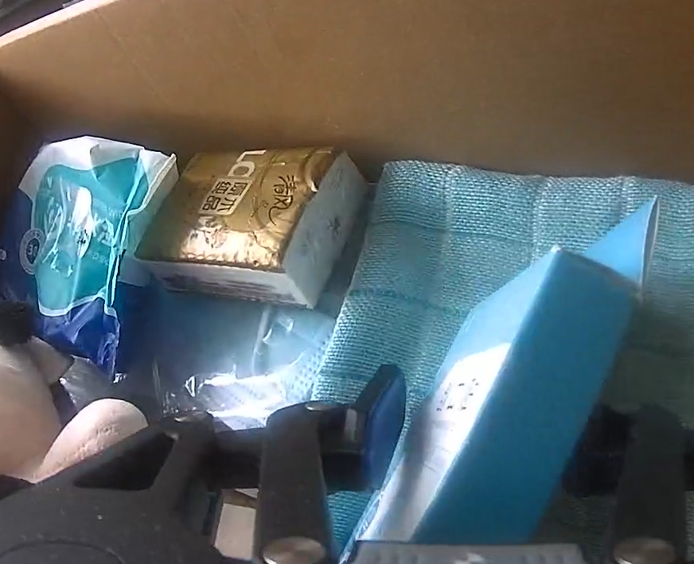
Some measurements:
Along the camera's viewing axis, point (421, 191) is 0.199 m out.
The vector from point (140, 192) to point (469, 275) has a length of 0.125 m.
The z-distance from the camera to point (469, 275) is 0.187 m.
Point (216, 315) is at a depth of 0.227 m.
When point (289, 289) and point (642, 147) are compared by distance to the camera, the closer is point (642, 147).
